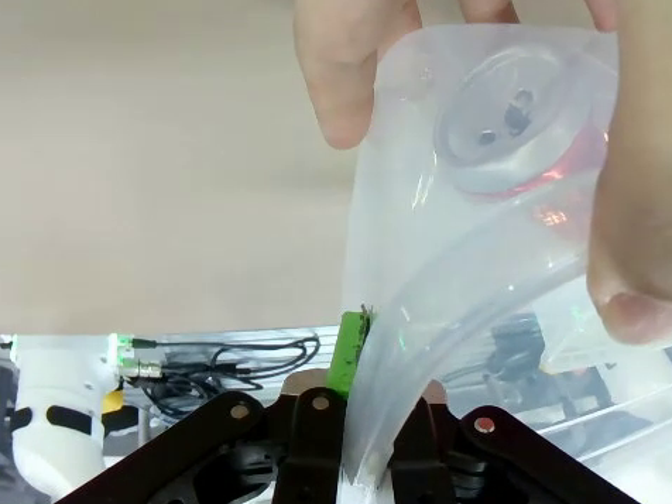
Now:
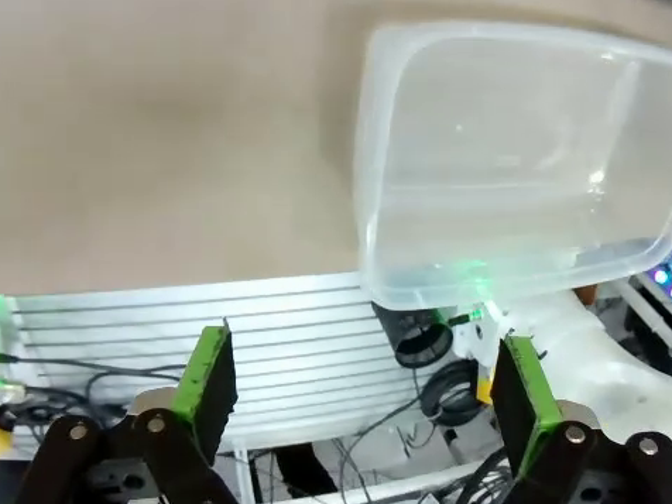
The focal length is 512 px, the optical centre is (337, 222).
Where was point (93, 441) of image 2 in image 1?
on the gripper
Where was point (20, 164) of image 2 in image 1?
[253, 248]
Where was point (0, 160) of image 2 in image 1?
[232, 244]
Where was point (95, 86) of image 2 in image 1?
hidden
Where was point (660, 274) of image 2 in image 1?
out of view
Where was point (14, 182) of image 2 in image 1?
[242, 260]
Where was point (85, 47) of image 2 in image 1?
[354, 164]
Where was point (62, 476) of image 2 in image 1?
on the gripper
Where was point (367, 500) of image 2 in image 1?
hidden
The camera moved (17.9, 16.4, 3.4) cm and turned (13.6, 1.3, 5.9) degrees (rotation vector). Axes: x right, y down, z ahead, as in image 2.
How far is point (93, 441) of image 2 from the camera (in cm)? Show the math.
In image 1: it moves with the camera, so can't triangulate
Depth ~ 9.1 cm
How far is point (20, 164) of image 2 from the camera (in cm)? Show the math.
In image 1: (253, 248)
Lens distortion: too large to triangulate
Depth ~ 34.3 cm
